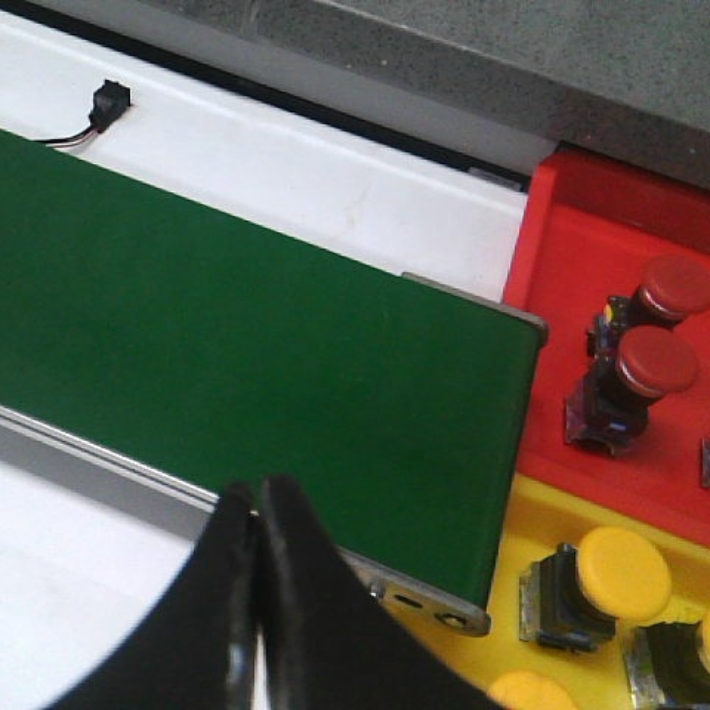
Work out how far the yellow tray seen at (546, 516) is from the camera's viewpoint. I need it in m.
about 0.368 metres
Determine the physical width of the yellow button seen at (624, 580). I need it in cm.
about 3.7 centimetres
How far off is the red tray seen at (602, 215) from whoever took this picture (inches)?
about 19.9 inches
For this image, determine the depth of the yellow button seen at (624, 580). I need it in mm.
about 295 millimetres
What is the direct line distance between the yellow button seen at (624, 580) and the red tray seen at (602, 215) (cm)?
about 29.2 centimetres
